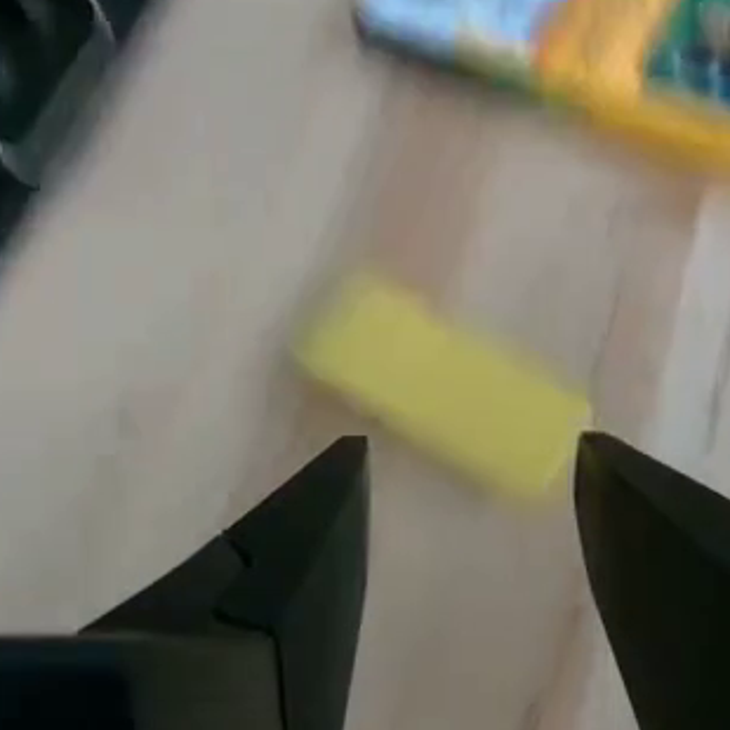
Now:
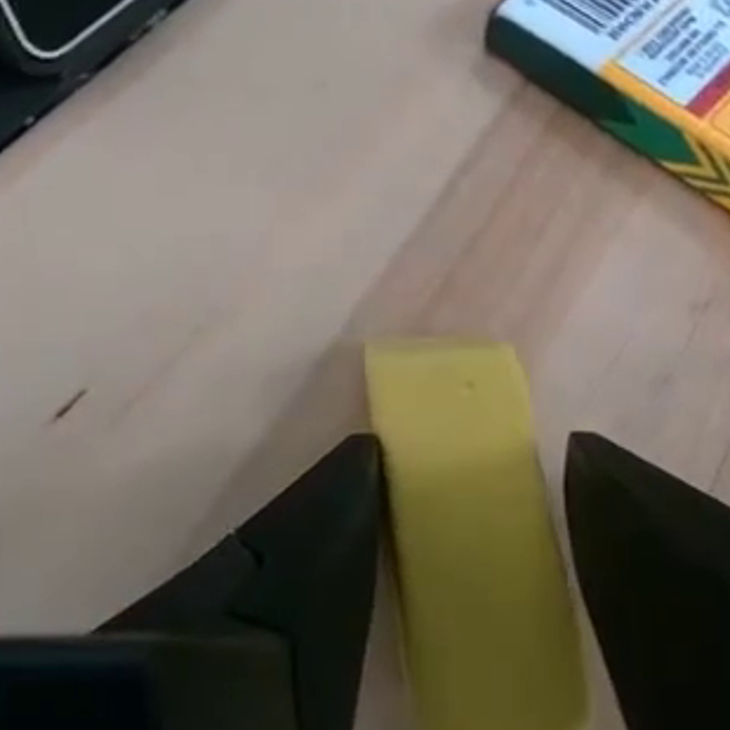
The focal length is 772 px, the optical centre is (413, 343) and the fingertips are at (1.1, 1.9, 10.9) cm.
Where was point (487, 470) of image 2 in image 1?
[435, 394]
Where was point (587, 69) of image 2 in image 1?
[440, 40]
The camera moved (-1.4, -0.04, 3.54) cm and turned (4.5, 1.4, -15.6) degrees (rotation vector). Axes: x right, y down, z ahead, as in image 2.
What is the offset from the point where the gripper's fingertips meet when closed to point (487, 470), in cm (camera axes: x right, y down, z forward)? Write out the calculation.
In image 1: (435, 394)
Lens distortion: small
Corrected for the turn = (435, 394) rotated by (-4.5, -1.4, 15.6) degrees = (394, 456)
Parallax in x = 394 − 487 = -93 px
Pixels from centre = 394 − 413 = -19 px
Depth = (focal length × move right − pixels from centre × move ahead) / parallax = (772 × (-1.4) − (-19) × 3.54) / (-93) = (-1080.8 − (-67.26)) / (-93) = -1013.54 / (-93) = 10.9 cm
Right of the camera = (x − centre x) × depth / focal length = (487 − 413) × 10.9 / 772 = 1.0 cm
Down from the camera = (y − centre y) × depth / focal length = (470 − 343) × 10.9 / 772 = 1.8 cm
Offset = (right, down, depth) − fingertips = (1.0, 1.8, 10.9) − (1.1, 1.9, 10.9) = (-0.1, -0.1, 0.0) cm
If I closed now, would that point be between the fingertips? yes
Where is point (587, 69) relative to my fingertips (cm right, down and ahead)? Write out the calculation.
In image 1: (440, 40)
Lens distortion: small
Corrected for the turn = (440, 40) rotated by (-4.5, -1.4, 15.6) degrees = (491, 123)
Parallax in x = 491 − 587 = -96 px
Pixels from centre = 491 − 413 = 78 px
Depth = (focal length × move right − pixels from centre × move ahead) / parallax = (772 × (-1.4) − 78 × 3.54) / (-96) = (-1080.8 − 276.12) / (-96) = -1356.92 / (-96) = 14.1 cm
Right of the camera = (x − centre x) × depth / focal length = (587 − 413) × 14.1 / 772 = 3.2 cm
Down from the camera = (y − centre y) × depth / focal length = (69 − 343) × 14.1 / 772 = -5.0 cm
Offset = (right, down, depth) − fingertips = (3.2, -5.0, 14.1) − (1.1, 1.9, 10.9) = (2.1, -6.9, 3.2) cm
If I closed now, would that point be between the fingertips? no
